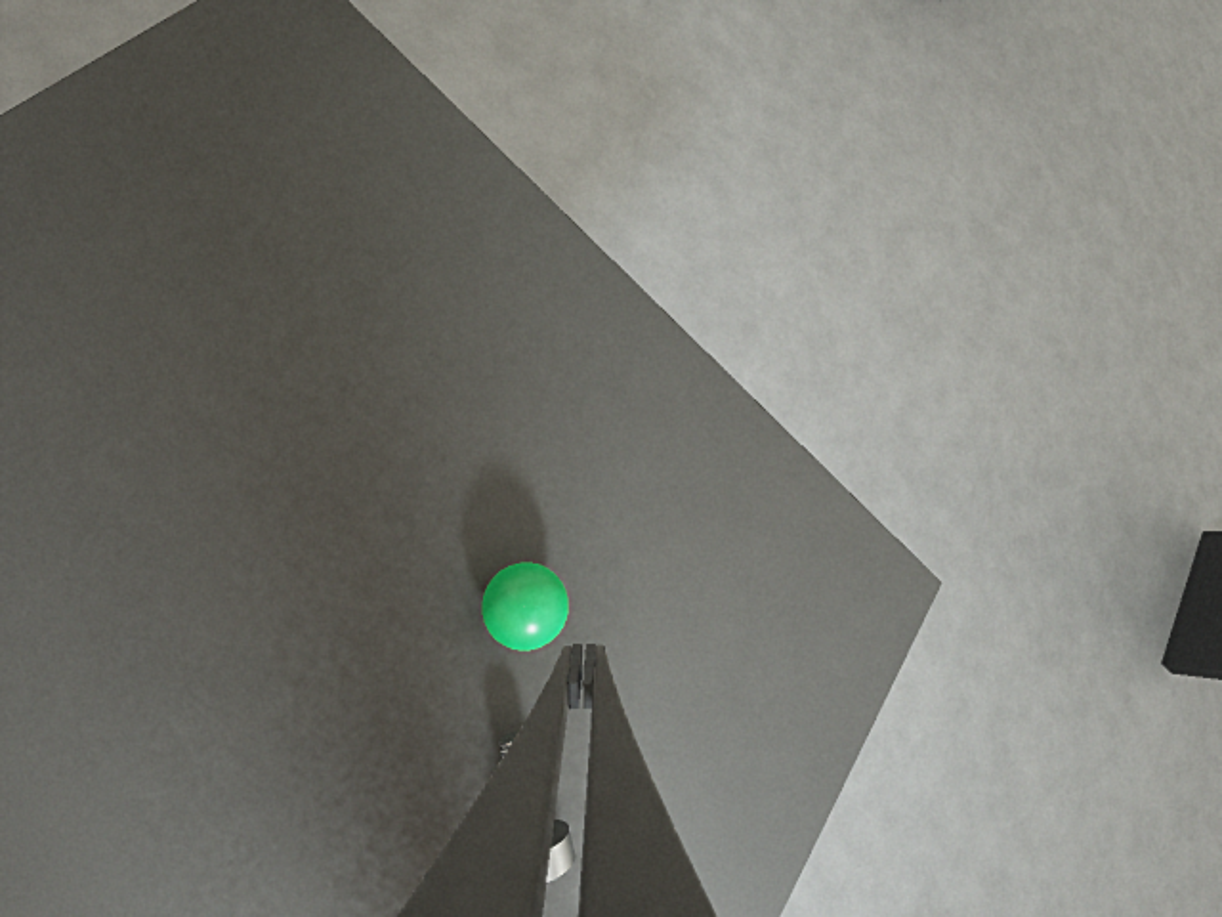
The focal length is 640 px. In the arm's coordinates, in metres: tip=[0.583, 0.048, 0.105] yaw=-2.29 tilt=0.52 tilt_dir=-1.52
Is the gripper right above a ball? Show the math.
Ball: pixel (526, 606)
Where the gripper would land: (490, 621)
Error right in the image: about 0.014 m
Error up in the image: about 0.007 m
Image right, in the arm's axes = (cos(yaw), sin(yaw)) = (cos(-2.29), sin(-2.29)) = (-0.659, -0.752)
Image up, in the arm's axes = (-sin(yaw), cos(yaw)) = (0.752, -0.659)
Move = error right * image right + error up * image up = 0.014 * (-0.659, -0.752) + 0.007 * (0.752, -0.659) = (-0.004, -0.015) m
Target = tip + move = (0.583, 0.048) + (-0.004, -0.015) = (0.579, 0.033) m
Distance to move = sqrt((-0.004)^2 + (-0.015)^2) = 0.016 m
Lined up (within 0.02 m)? 0.016 < 0.02, so yes
